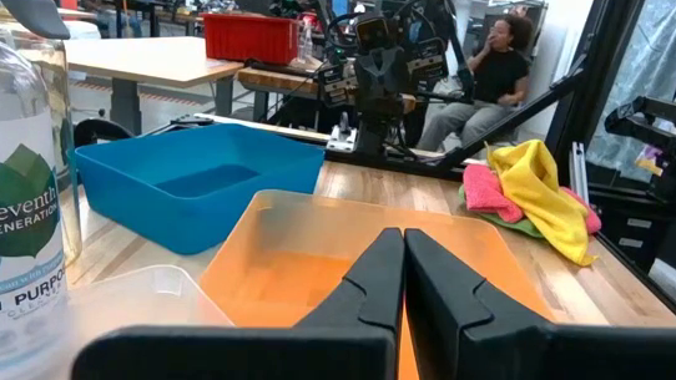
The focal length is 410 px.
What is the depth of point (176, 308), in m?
0.336
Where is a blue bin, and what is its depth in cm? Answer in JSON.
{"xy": [173, 182], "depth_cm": 57.1}
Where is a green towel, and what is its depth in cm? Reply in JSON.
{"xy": [523, 226], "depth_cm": 58.3}
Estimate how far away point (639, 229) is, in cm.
80.2
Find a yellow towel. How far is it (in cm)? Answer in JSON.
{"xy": [523, 163], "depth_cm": 58.7}
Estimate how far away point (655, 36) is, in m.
3.020
